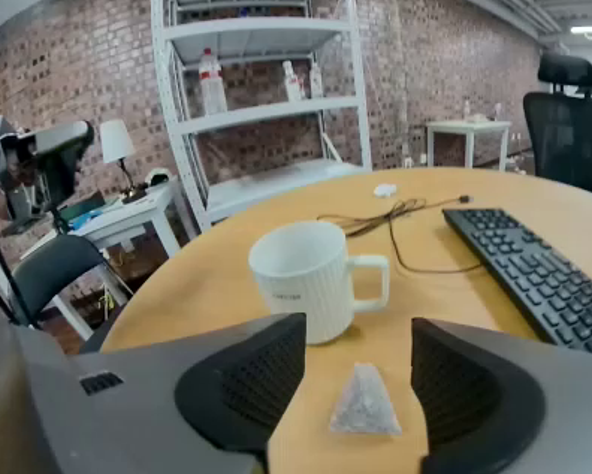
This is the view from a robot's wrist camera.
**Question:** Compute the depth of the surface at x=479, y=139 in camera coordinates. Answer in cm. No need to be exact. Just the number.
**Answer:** 203

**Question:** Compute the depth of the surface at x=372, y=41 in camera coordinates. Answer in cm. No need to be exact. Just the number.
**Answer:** 137

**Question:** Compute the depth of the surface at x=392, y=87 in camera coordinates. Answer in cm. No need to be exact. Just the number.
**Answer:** 158

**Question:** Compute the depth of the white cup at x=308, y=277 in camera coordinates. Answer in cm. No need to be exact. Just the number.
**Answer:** 17

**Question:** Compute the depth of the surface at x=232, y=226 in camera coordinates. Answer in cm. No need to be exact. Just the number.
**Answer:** 54

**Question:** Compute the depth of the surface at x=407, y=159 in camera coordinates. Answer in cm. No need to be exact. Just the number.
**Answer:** 192

